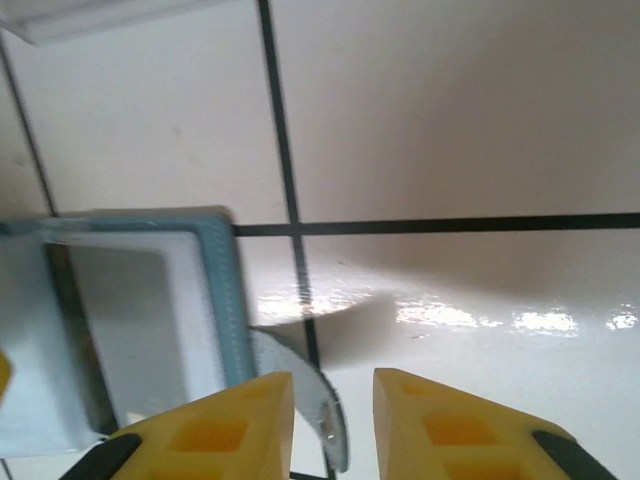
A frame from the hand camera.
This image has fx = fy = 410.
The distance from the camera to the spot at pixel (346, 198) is 117 mm.
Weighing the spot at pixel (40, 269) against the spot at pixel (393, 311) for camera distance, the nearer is the spot at pixel (393, 311).
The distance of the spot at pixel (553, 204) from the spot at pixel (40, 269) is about 174 mm.
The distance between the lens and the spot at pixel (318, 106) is 111 mm.
